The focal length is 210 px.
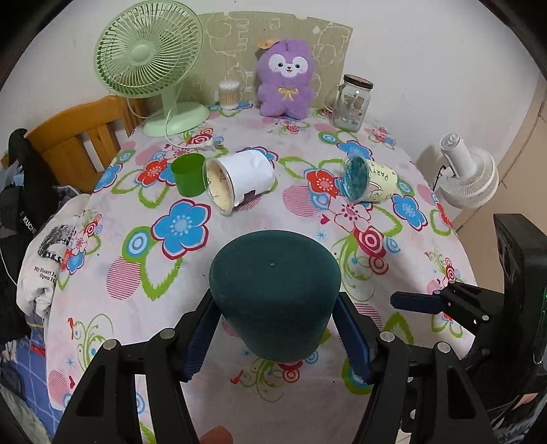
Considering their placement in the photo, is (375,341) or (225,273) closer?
(375,341)

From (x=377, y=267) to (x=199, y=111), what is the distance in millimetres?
495

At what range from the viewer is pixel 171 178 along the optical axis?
304 millimetres

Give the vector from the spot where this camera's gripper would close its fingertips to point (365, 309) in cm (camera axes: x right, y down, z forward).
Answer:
(10.3, 4.6, 8.5)

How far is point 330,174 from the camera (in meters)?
0.34

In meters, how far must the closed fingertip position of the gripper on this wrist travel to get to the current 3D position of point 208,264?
0.12

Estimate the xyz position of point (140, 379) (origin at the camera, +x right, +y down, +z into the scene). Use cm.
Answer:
(-14.0, 14.7, 14.7)

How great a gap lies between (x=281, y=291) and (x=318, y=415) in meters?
0.17

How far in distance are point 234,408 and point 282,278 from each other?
0.528 feet

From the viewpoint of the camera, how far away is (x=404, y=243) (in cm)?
27.3

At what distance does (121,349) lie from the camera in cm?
6.4

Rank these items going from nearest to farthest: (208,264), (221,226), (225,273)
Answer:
(225,273) < (208,264) < (221,226)

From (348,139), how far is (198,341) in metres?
0.48

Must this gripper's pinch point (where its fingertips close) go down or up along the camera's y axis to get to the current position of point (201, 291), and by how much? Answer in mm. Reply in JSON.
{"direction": "down", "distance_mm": 22}

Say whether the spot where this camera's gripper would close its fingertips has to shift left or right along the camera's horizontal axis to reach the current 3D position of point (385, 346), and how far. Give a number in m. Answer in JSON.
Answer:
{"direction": "right", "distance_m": 0.044}

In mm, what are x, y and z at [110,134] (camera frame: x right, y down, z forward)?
(-518, -327, 448)

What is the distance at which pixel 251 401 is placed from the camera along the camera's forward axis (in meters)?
0.15

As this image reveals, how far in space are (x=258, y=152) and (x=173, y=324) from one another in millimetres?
224

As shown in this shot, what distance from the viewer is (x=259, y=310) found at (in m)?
0.09

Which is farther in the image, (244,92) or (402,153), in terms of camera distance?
(244,92)

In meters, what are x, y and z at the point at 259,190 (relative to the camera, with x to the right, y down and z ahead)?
(-0.020, -0.061, 0.262)

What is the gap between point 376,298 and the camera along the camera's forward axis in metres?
0.22

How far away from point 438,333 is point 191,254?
0.34 meters

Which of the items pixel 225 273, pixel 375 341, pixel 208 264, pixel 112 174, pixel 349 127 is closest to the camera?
pixel 375 341

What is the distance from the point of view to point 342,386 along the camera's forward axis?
166 millimetres

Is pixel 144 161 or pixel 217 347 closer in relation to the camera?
pixel 217 347

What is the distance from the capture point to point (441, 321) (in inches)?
8.12
